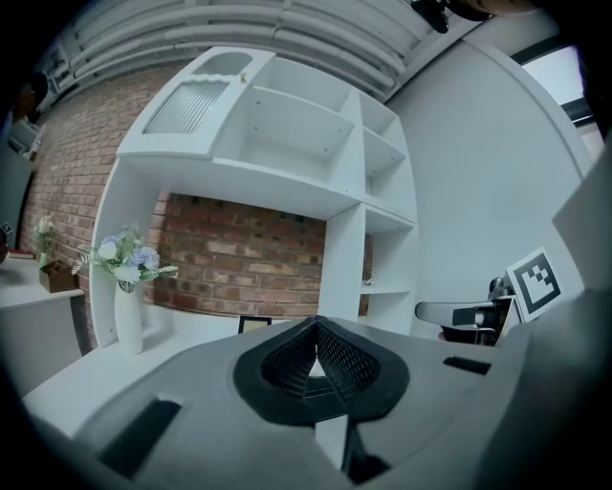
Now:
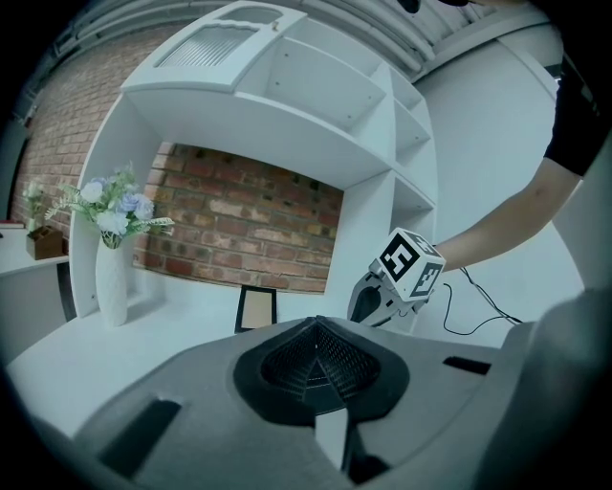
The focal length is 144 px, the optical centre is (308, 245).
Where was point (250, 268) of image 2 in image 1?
[247, 299]
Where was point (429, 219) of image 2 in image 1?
[411, 237]
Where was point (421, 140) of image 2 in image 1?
[396, 160]
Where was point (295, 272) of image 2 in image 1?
[288, 299]
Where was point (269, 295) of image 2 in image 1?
[264, 323]
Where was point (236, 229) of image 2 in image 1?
[232, 265]
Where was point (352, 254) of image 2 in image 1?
[335, 281]
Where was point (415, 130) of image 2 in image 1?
[389, 152]
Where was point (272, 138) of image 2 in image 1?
[252, 189]
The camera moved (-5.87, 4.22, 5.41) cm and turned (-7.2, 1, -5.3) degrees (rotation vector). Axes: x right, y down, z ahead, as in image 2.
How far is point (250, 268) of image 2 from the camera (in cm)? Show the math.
Match in image 1: (247, 299)
Lens distortion: small
Corrected for the turn = (247, 299) rotated by (7.2, -1, 5.3) degrees = (242, 274)
Parallax in x = 242 - 250 = -8 px, too small to triangulate
Depth ≈ 49.3 cm
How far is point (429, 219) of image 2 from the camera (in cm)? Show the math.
Match in image 1: (411, 237)
Lens distortion: too large to triangulate
Depth ≈ 43.9 cm
